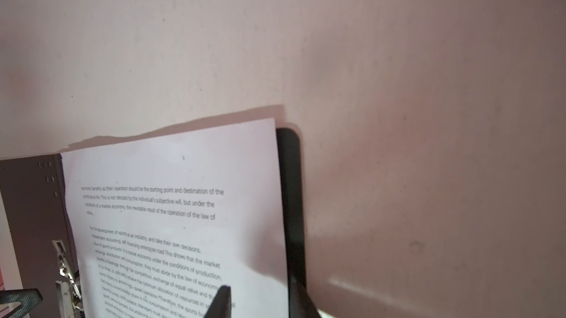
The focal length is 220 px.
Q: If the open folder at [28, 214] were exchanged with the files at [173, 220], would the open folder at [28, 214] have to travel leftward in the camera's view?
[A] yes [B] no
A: B
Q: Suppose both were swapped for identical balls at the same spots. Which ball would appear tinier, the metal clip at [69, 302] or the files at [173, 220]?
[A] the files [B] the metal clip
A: B
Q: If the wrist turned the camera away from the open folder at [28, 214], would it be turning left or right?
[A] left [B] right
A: B
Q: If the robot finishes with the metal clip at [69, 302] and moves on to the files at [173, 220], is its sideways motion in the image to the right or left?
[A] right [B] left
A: A
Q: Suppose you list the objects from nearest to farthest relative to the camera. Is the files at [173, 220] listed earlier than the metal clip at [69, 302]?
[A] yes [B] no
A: A
